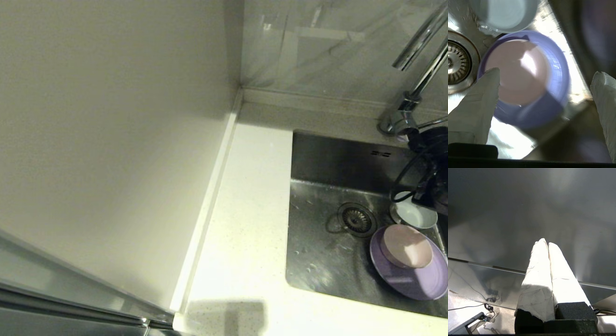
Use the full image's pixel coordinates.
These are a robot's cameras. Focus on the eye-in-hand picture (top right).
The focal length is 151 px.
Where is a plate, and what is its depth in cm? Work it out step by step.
Location: (555, 79)
Endpoints: (506, 123), (544, 35)
Span in pixels = √((544 − 506)² + (123 − 35)²) = 96 px
Physical span ≈ 21.0 cm
Depth = focal length × physical span ÷ span in pixels = 151 × 21.0 ÷ 96 = 33.0 cm
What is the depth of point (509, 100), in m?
0.336
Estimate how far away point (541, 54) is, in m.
0.340
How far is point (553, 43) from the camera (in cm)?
32.5
